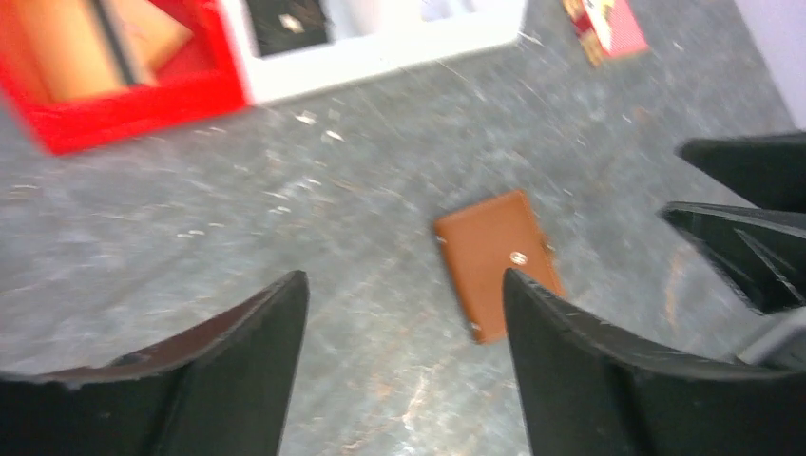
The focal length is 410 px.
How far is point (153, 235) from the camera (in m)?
0.27
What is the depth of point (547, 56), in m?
0.41
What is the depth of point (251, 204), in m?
0.30
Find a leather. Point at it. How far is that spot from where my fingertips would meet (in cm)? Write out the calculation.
Where the fingertips would meet: at (404, 280), depth ≈ 14.9 cm
Leather: at (490, 233), depth ≈ 32.6 cm
Forward = object depth − fingertip depth = 32.6 − 14.9 = 17.7 cm
Right of the fingertips ≈ 6.6 cm
Down from the fingertips ≈ -1.5 cm
Distance = √(forward² + right² + down²) = √(17.7² + 6.6² + (-1.5)²) = 18.9 cm
